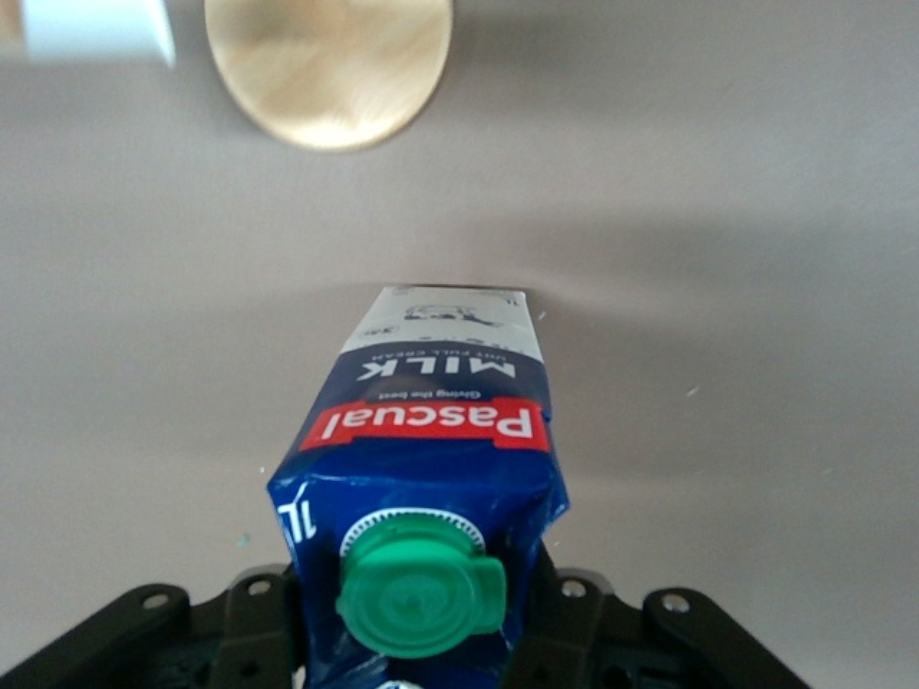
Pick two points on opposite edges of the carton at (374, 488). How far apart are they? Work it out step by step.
Actual span ≈ 6.5 cm
Opposite edges: (269, 488), (565, 488)
Apparent span = 565 - 269 = 296 px
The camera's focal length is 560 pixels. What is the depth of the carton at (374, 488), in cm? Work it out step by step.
Depth = focal length * actual span / apparent span = 560 * 6.5 / 296 = 12.3 cm
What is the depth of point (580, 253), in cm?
31.3
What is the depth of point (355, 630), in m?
0.12
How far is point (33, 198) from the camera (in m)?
0.33
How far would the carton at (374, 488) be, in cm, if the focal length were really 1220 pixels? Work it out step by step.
Depth = focal length * actual span / apparent span = 1220 * 6.5 / 296 = 26.8 cm
